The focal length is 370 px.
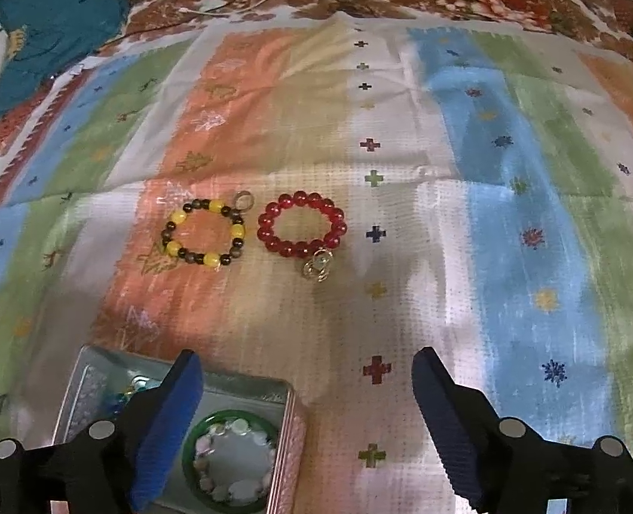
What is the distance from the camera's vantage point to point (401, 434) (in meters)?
0.202

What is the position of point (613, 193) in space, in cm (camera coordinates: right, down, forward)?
(32.6, -7.2, 30.2)

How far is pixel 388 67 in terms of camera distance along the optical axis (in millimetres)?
442

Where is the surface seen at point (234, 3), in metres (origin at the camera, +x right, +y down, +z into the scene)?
(-0.174, -0.544, 0.637)

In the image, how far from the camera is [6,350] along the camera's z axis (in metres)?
0.257

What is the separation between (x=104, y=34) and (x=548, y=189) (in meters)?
0.930

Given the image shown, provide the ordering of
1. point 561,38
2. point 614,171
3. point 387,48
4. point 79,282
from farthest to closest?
1. point 561,38
2. point 387,48
3. point 614,171
4. point 79,282

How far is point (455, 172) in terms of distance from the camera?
1.060ft

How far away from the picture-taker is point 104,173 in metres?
0.378

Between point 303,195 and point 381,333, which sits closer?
point 381,333

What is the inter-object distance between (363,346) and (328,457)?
7.9 centimetres

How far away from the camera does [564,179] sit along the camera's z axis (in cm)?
31.5

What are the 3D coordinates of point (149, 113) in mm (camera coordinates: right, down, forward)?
(-227, -198, 439)

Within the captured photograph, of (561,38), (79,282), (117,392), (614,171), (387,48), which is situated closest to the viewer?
(117,392)

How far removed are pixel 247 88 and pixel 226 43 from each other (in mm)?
167

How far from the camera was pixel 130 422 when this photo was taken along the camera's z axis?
0.078 meters

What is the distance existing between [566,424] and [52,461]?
28.5 cm

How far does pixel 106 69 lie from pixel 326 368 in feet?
2.259

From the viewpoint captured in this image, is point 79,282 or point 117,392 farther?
point 79,282

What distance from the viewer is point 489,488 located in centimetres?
6.2

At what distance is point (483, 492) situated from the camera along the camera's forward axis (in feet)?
0.202

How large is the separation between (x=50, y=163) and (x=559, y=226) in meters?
0.628

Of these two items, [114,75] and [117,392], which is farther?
[114,75]
